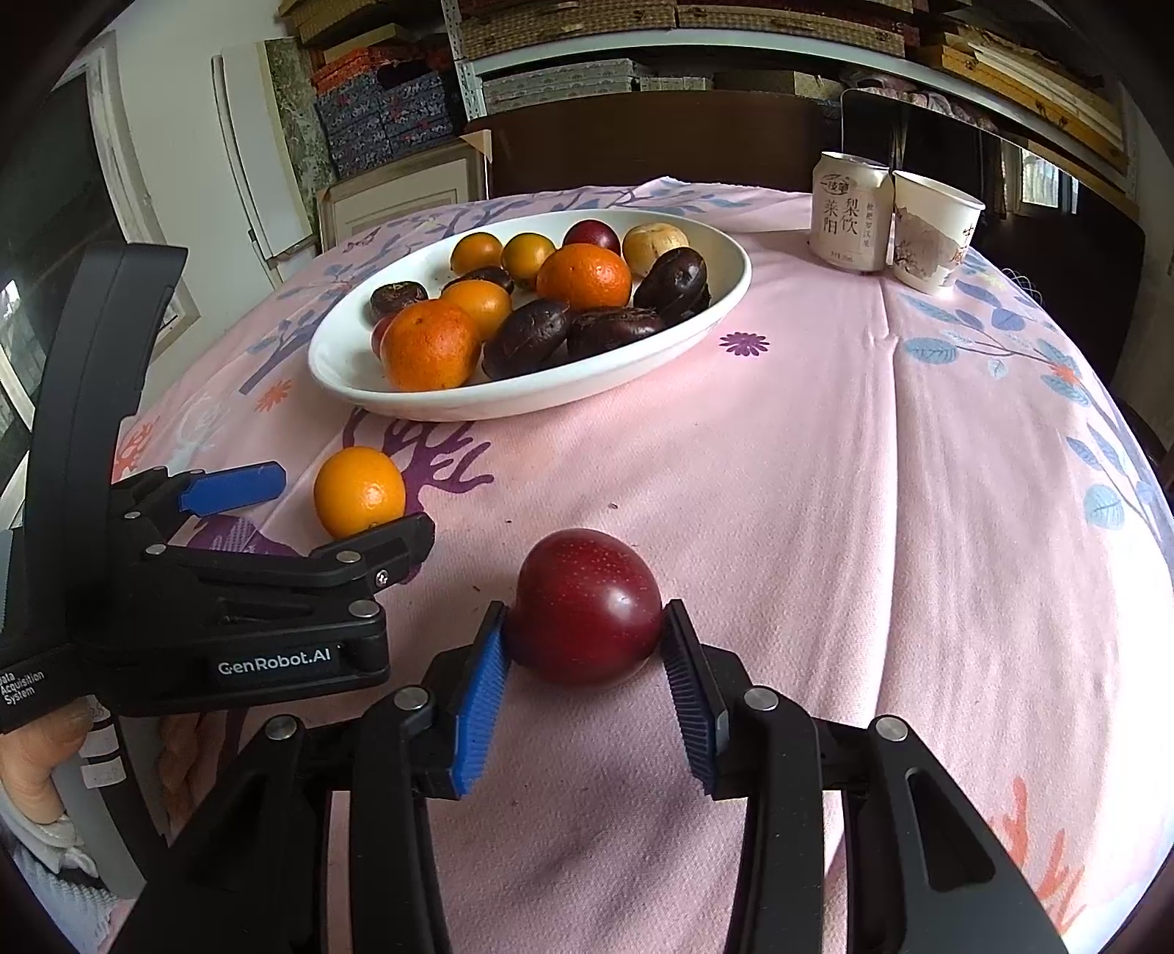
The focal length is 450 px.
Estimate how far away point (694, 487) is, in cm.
15.7
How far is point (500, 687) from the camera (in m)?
0.102
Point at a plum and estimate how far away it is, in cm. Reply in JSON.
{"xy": [585, 606], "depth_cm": 9.8}
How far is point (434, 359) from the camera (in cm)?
17.4
